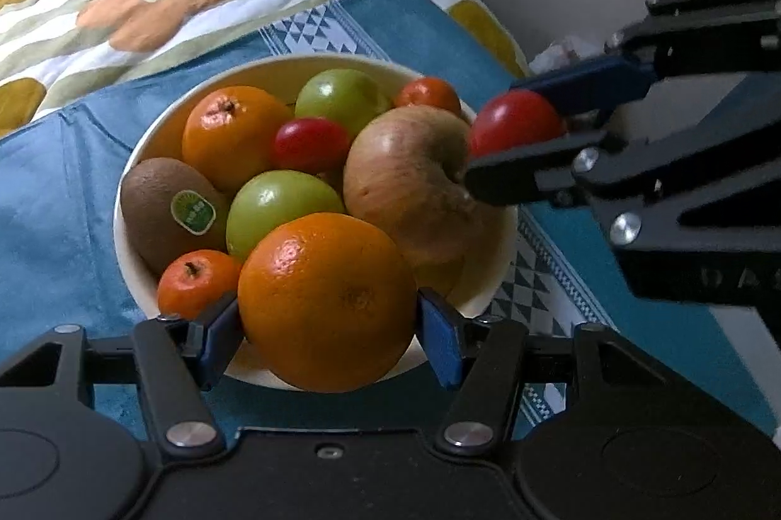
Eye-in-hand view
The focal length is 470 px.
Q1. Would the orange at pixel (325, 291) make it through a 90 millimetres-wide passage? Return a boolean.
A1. True

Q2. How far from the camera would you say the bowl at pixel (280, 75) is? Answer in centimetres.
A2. 28.5 centimetres.

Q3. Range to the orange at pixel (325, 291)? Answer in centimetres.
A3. 12.1 centimetres.

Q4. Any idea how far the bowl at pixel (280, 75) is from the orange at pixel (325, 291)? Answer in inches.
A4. 7.6 inches.

